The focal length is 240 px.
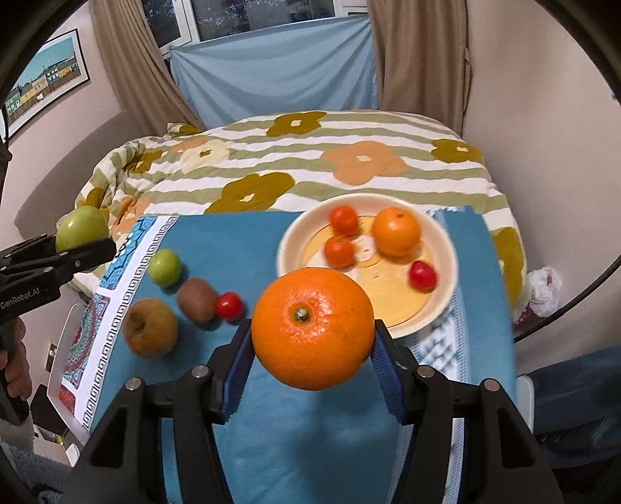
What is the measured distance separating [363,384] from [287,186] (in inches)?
24.37

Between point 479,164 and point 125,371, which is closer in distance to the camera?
point 125,371

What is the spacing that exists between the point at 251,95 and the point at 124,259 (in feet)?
4.510

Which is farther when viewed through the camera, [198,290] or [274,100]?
[274,100]

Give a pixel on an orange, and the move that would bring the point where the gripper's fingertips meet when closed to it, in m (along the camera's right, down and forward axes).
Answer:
(312,328), offset (0.000, -0.013, -0.042)

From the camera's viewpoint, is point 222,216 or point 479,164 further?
point 479,164

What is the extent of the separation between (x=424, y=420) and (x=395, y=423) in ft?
0.551

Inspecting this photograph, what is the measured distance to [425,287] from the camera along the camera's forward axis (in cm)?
23.4

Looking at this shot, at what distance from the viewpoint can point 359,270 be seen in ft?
0.889

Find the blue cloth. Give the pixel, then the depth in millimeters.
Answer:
[310, 445], 172 millimeters

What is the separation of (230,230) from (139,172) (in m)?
1.011

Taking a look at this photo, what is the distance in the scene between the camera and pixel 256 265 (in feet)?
0.997

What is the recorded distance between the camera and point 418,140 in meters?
0.793

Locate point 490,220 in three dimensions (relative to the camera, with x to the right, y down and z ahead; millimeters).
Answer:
(485, -122, 502)

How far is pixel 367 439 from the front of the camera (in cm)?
16.9

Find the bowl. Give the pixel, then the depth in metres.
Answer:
[446, 294], 0.208 metres

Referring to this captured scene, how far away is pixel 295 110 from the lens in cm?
129.2

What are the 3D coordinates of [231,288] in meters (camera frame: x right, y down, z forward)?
(-0.099, 0.029, 0.287)

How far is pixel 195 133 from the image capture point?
1.297 metres

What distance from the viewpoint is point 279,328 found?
0.090m
